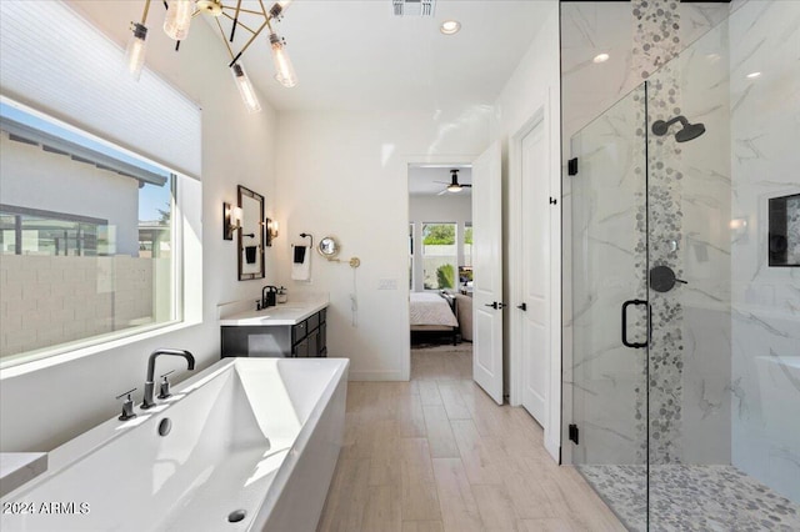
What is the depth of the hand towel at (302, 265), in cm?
398.4
